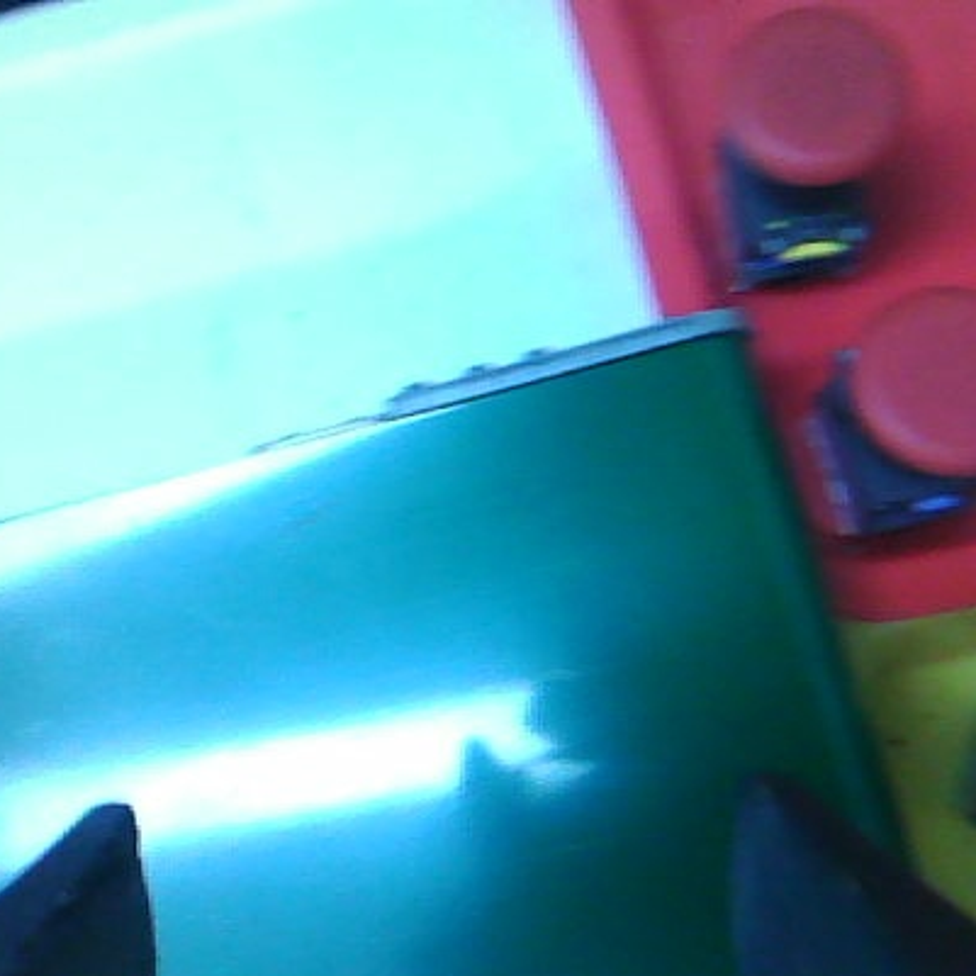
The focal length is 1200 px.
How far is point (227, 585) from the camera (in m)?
0.260
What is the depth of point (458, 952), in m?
0.243
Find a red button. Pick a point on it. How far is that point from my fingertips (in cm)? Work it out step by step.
Where the fingertips would meet: pixel (456, 884), depth ≈ 11.7 cm
Red button: pixel (814, 86), depth ≈ 24.7 cm
Ahead = object depth − fingertip depth = 24.7 − 11.7 = 13.0 cm
Right of the fingertips ≈ 7.6 cm
Down from the fingertips ≈ -12.8 cm
Straight-line distance = √(ahead² + right² + down²) = √(13.0² + 7.6² + (-12.8)²) = 19.8 cm
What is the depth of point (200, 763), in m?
0.256
